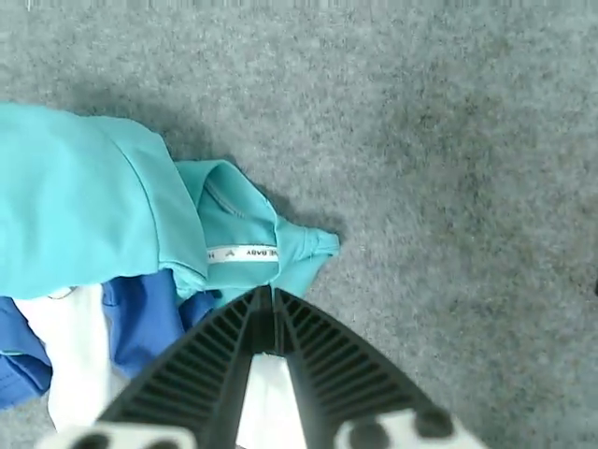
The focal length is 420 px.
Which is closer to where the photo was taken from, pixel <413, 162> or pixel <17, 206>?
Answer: Pixel <17, 206>
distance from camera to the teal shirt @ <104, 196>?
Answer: Approximately 0.208 m
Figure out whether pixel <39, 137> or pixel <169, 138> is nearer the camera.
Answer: Pixel <39, 137>
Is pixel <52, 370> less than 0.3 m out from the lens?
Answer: Yes
